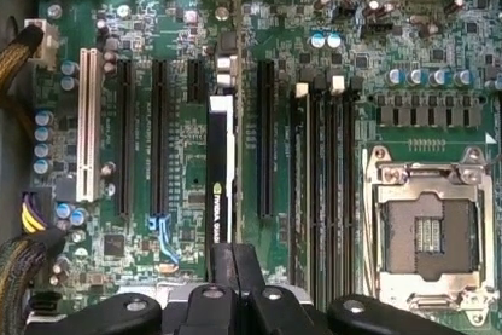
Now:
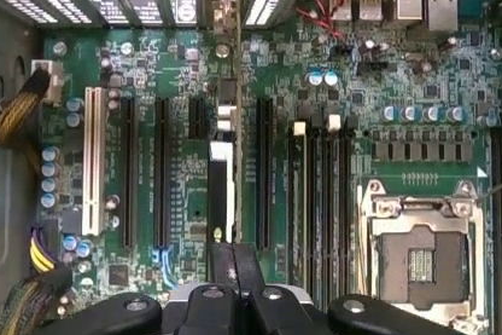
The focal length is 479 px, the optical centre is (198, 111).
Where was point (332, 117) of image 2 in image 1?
[335, 79]
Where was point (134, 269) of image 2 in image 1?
[130, 238]
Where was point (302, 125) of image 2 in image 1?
[304, 86]
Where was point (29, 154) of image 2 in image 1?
[21, 117]
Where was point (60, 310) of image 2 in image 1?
[53, 280]
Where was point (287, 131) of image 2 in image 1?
[289, 95]
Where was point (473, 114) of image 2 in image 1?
[481, 78]
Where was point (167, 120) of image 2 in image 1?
[164, 83]
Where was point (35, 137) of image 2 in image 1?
[28, 102]
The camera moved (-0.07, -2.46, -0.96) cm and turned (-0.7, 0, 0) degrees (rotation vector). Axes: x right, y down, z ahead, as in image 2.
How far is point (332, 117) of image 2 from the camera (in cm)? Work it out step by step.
In image 1: (335, 79)
Lens distortion: small
Without the rotation = (335, 79) rotated by (0.7, 0, 0) degrees = (335, 73)
Parallax in y = 73 - 117 = -44 px
Pixels from centre = 73 - 111 = -38 px
Depth = (focal length · move down - pixels from centre · move ahead) / parallax = (479 · (-2.46) - (-38) · (-0.96)) / (-44) = (-1178.34 - 36.48) / (-44) = -1214.82 / (-44) = 27.6 cm
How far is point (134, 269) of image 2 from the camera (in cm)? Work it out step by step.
In image 1: (130, 238)
Lens distortion: small
Without the rotation = (130, 238) rotated by (0.7, 0, 0) degrees = (130, 232)
Parallax in y = 232 - 269 = -37 px
Pixels from centre = 232 - 111 = 121 px
Depth = (focal length · move down - pixels from centre · move ahead) / parallax = (479 · (-2.46) - 121 · (-0.96)) / (-37) = (-1178.34 - (-116.16)) / (-37) = -1062.18 / (-37) = 28.7 cm
